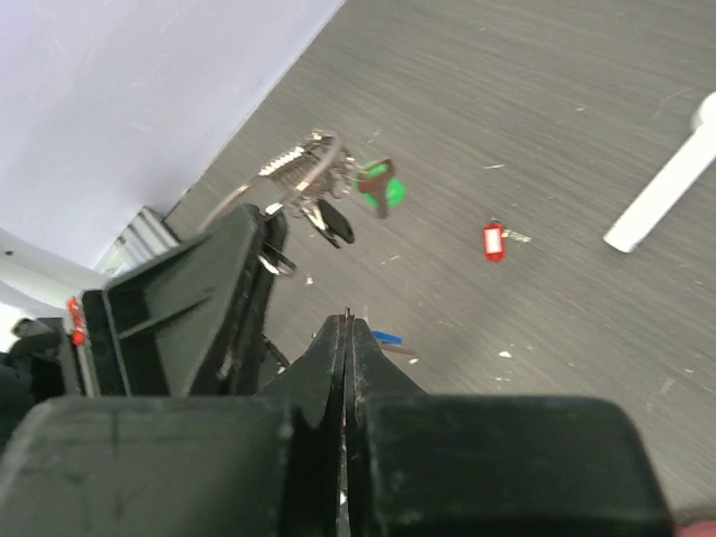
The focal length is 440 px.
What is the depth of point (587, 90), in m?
0.550
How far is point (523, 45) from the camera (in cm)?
60.7
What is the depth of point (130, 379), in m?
0.175
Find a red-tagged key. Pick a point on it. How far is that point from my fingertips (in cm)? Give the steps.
Where the fingertips would meet: at (345, 326), depth ≈ 14.9 cm
Red-tagged key: at (493, 239), depth ≈ 53.5 cm
Ahead = object depth − fingertip depth = 53.5 − 14.9 = 38.6 cm
Right of the fingertips ≈ 17.5 cm
Down from the fingertips ≈ -5.9 cm
Straight-line distance = √(ahead² + right² + down²) = √(38.6² + 17.5² + (-5.9)²) = 42.8 cm
